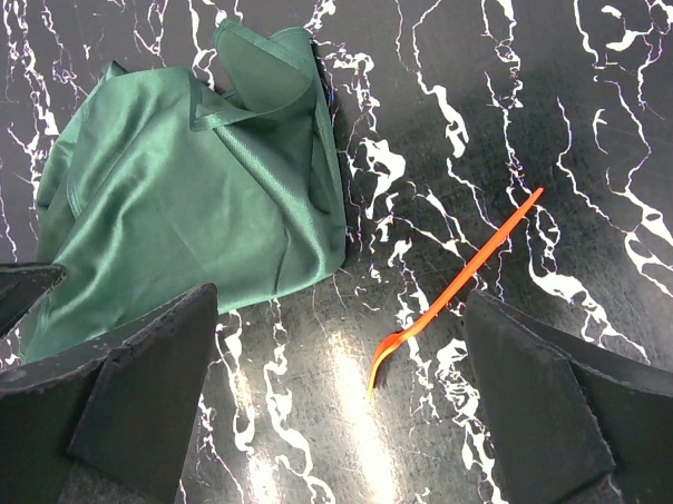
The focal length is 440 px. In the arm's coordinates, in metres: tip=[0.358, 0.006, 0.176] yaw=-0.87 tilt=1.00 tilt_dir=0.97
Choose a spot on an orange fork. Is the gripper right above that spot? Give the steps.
Orange fork: pixel (391, 343)
Where the gripper would land: (427, 286)
Gap right in the image ≈ -0.022 m
Gap up in the image ≈ -0.037 m
Image right, in the arm's axes = (cos(yaw), sin(yaw)) = (cos(-0.87), sin(-0.87)) = (0.645, -0.764)
Image up, in the arm's axes = (-sin(yaw), cos(yaw)) = (0.764, 0.645)
Move = gap right × image right + gap up × image up = -0.022 × (0.645, -0.764) + (-0.037) × (0.764, 0.645) = (-0.042, -0.007) m
Goal = tip + move = (0.358, 0.006) + (-0.042, -0.007) = (0.316, -0.001) m
Length of the move = √((-0.042)² + (-0.007)²) = 0.043 m
Lined up (within 0.02 m)? 0.043 ≥ 0.02, so no
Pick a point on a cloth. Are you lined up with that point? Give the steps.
Cloth: pixel (177, 186)
Where the gripper would land: (427, 286)
Gap right in the image ≈ -0.209 m
Gap up in the image ≈ 0.084 m
Image right, in the arm's axes = (cos(yaw), sin(yaw)) = (cos(-0.87), sin(-0.87)) = (0.645, -0.764)
Image up, in the arm's axes = (-sin(yaw), cos(yaw)) = (0.764, 0.645)
Move = gap right × image right + gap up × image up = -0.209 × (0.645, -0.764) + 0.084 × (0.764, 0.645) = (-0.071, 0.214) m
Goal = tip + move = (0.358, 0.006) + (-0.071, 0.214) = (0.287, 0.220) m
Length of the move = √((-0.071)² + 0.214²) = 0.225 m
Lined up (within 0.02 m)? 0.225 ≥ 0.02, so no
